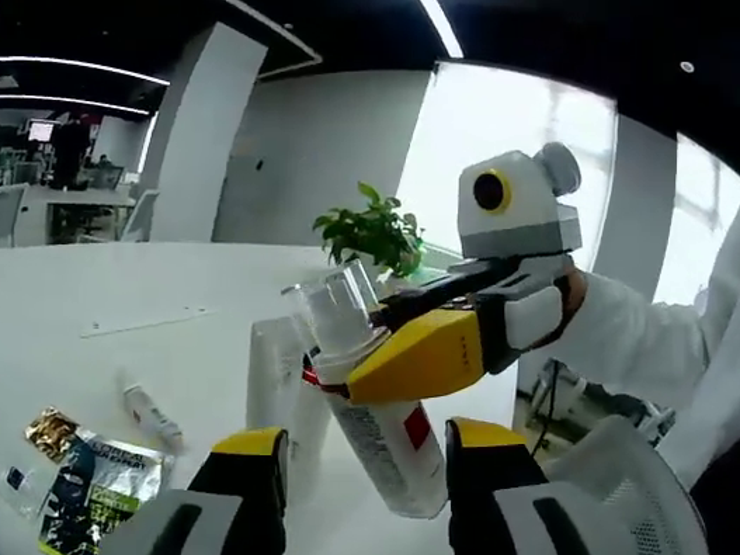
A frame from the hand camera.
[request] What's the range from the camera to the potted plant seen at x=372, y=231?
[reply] about 95.9 cm
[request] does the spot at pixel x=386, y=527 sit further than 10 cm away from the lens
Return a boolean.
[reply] true
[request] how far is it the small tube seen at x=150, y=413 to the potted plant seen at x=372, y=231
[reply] about 82.8 cm
